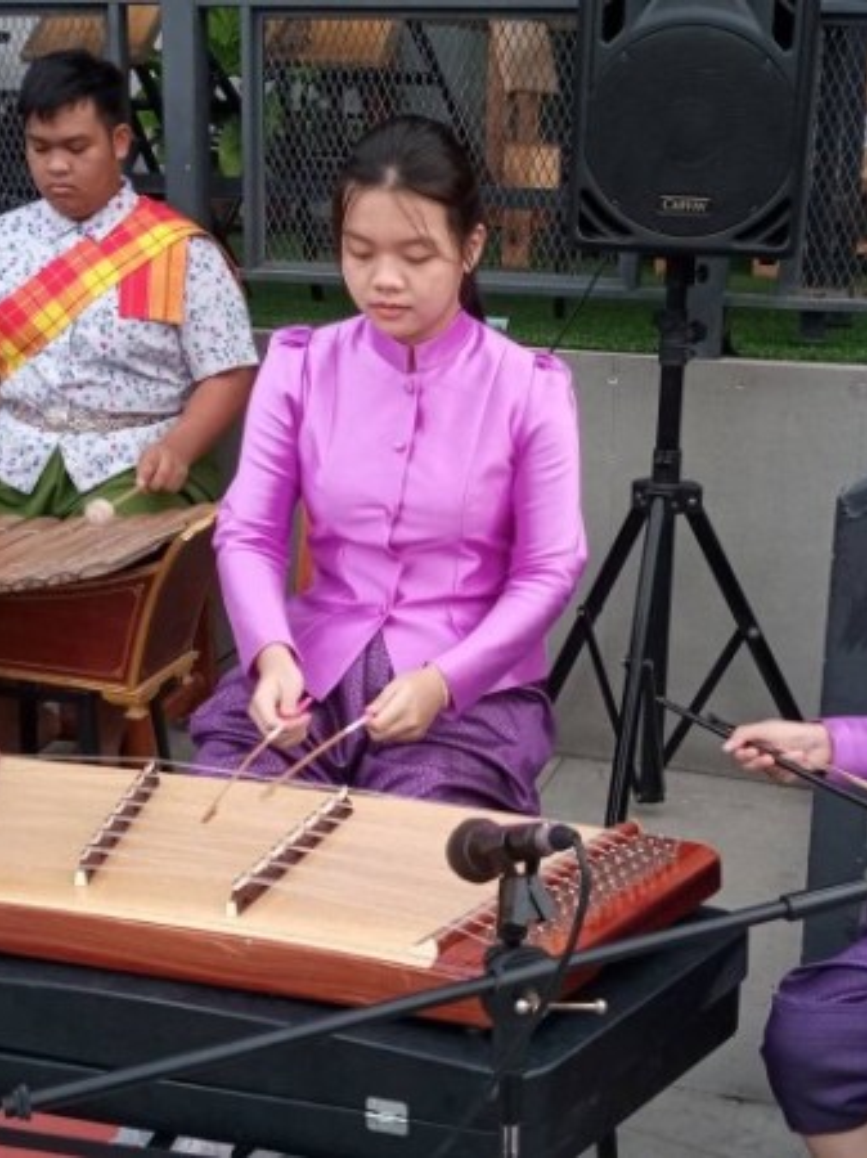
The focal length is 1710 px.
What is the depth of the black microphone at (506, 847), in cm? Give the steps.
Edges: (445, 845), (580, 845)
Actual size parallel to the image plane ≈ 10.2 cm
Size in pixels = 580 − 445 = 135 px
Depth = focal length × actual size ÷ size in pixels = 1710 × 10.2 ÷ 135 = 129.2 cm
